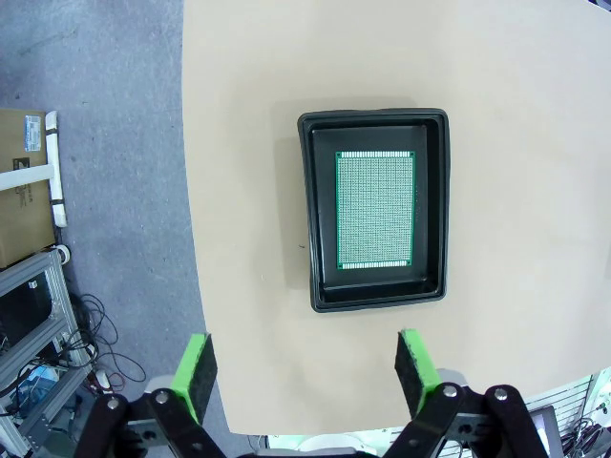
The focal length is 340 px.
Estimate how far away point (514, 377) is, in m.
0.406
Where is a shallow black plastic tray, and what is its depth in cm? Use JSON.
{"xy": [395, 129], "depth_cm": 31.5}
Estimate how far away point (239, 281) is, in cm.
35.8
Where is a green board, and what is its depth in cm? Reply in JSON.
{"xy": [374, 180], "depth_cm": 32.9}
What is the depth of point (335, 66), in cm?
30.3
